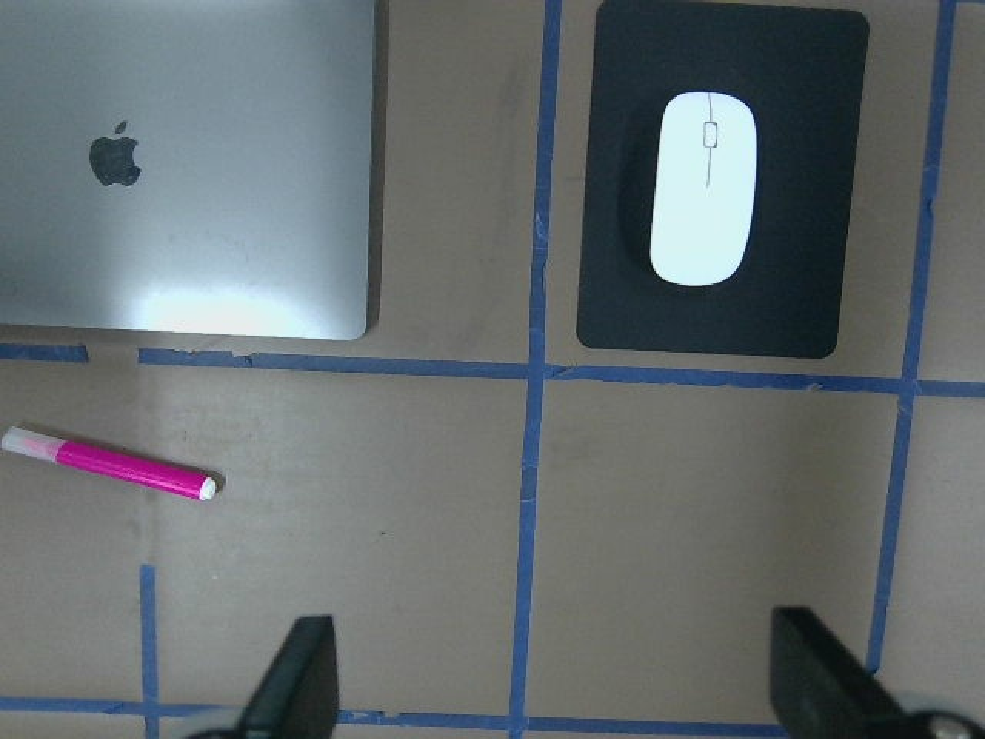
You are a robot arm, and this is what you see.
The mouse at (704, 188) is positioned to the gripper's right.
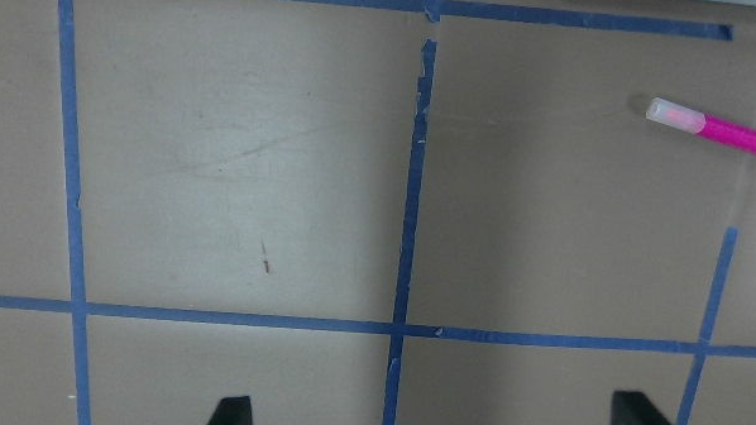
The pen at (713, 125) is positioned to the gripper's right.
